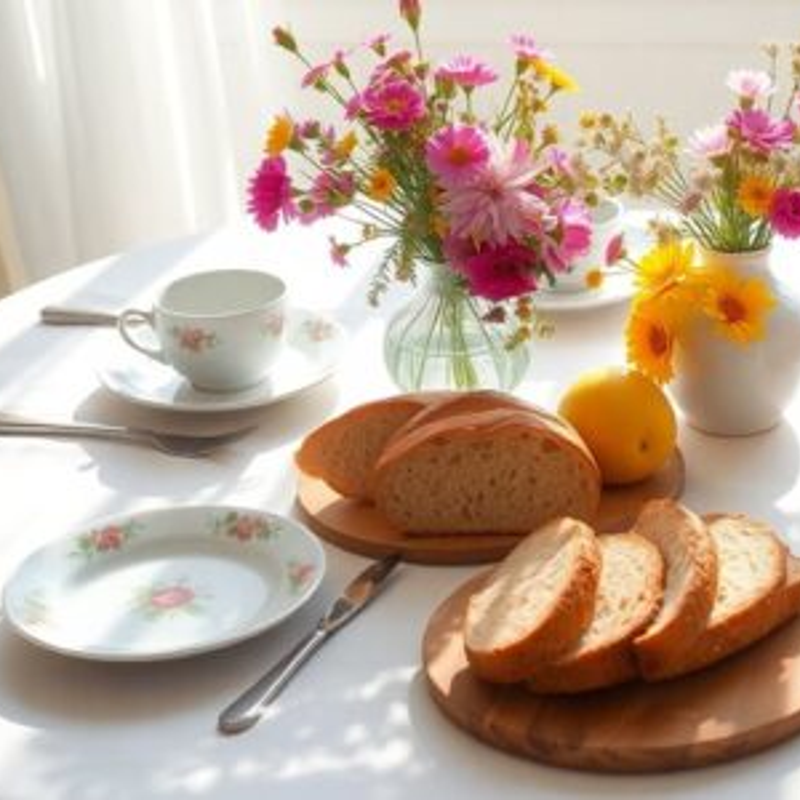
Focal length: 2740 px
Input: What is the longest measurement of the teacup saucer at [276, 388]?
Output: 0.5ft
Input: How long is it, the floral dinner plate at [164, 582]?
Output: 0.6ft
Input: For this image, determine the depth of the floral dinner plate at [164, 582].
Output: 5.3ft
